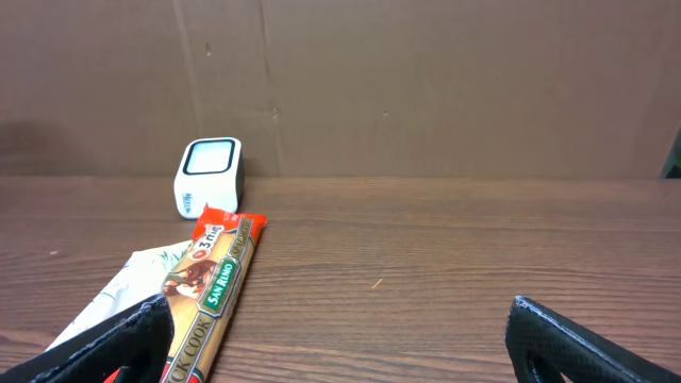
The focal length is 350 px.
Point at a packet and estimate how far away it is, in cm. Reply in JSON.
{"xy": [202, 283], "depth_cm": 33.1}
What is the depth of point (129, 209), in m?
0.563
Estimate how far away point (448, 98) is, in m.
0.578
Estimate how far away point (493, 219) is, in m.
0.496
